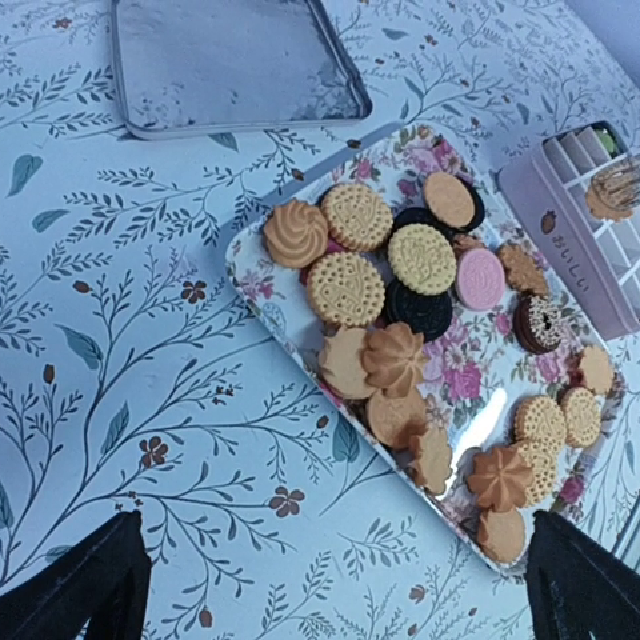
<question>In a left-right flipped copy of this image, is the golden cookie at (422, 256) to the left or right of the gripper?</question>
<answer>left</answer>
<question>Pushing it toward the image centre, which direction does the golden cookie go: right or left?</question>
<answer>left</answer>
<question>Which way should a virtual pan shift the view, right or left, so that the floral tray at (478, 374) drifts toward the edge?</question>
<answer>left</answer>
